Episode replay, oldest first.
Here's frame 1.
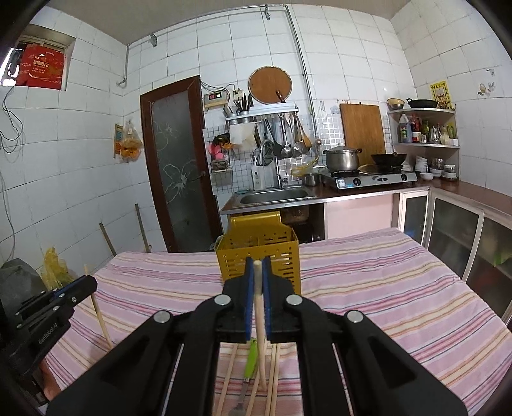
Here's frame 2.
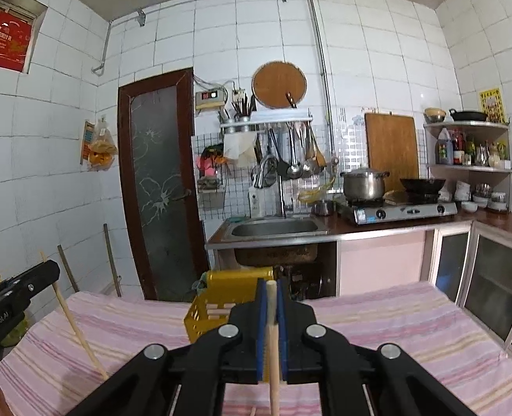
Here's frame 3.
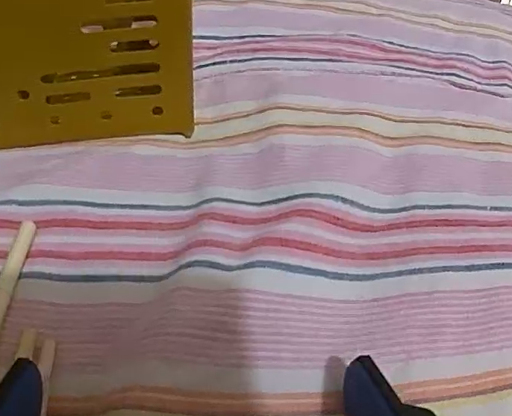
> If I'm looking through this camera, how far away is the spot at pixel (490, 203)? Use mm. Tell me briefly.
184 millimeters or so.
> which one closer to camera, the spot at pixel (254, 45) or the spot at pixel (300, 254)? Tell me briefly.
The spot at pixel (300, 254) is closest.
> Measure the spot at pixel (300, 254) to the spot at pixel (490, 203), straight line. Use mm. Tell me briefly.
About 95 millimeters apart.
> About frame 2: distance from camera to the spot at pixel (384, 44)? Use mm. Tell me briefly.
That's 1417 millimeters.
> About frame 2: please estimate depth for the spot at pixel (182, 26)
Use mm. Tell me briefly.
Depth: 1477 millimeters.
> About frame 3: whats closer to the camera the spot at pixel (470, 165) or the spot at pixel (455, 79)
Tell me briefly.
It looks like the spot at pixel (470, 165) is nearer.
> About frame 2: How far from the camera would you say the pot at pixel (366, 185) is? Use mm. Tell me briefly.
I'd estimate 1196 millimeters.
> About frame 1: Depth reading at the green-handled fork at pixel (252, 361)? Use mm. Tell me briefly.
Close to 231 millimeters.
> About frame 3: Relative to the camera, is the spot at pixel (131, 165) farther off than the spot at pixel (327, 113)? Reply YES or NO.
NO
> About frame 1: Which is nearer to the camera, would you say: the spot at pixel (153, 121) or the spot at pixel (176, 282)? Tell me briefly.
The spot at pixel (176, 282) is nearer the lens.
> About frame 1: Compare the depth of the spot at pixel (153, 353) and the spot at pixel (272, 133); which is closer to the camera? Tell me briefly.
The spot at pixel (153, 353) is closer to the camera.
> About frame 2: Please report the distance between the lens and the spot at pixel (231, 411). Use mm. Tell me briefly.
It's 248 millimeters away.
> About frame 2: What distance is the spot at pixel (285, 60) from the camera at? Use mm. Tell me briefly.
The depth is 1495 millimeters.
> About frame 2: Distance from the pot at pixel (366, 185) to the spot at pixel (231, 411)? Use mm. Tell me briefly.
Best guess: 1206 millimeters.
